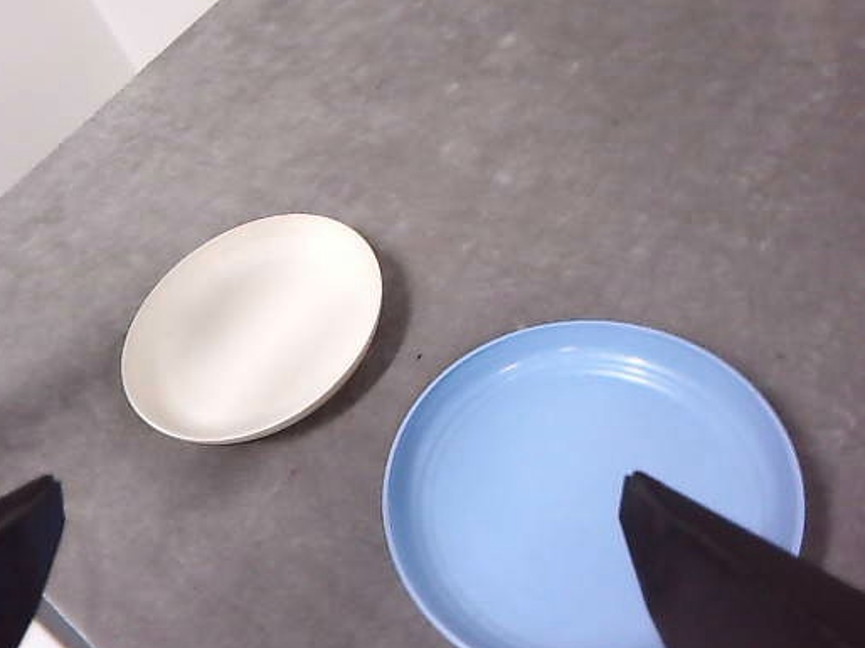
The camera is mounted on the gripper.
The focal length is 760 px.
* **lateral correction for the white plate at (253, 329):** left
* **the white plate approach depth from the fingertips:** 412 mm
